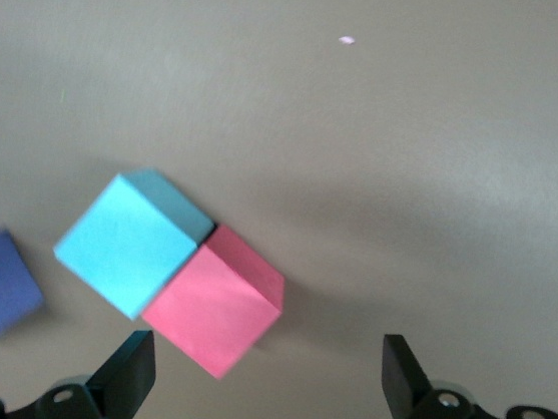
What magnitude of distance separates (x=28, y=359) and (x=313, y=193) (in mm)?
250

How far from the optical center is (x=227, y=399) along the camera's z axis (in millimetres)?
305

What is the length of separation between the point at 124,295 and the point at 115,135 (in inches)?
4.39

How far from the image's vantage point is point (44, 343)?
299 millimetres

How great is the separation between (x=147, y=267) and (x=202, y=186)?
2.89 inches

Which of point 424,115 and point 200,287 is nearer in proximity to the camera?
point 200,287

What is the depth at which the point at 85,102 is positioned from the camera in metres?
0.268

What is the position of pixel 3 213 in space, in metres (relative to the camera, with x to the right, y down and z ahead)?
(-0.196, 0.003, 0.282)

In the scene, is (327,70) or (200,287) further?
(327,70)

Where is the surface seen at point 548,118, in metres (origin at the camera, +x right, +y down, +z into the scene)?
(0.190, -0.064, 0.264)

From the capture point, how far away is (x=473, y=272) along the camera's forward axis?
0.284 m

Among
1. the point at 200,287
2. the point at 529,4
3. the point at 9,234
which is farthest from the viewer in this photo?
the point at 9,234

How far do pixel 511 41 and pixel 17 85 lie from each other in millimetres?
337

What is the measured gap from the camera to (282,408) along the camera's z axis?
1.002 ft

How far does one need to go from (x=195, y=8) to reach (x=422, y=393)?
0.837ft

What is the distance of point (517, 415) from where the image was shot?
9.5 centimetres

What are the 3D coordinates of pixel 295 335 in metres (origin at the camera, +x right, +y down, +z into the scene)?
(0.012, 0.095, 0.295)

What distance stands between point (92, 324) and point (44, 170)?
118 millimetres

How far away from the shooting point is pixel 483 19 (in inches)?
9.97

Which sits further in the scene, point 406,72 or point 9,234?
point 9,234

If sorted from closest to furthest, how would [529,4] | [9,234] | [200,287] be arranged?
[200,287] → [529,4] → [9,234]

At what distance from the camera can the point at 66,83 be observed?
0.266 meters

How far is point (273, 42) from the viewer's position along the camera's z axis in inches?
10.20
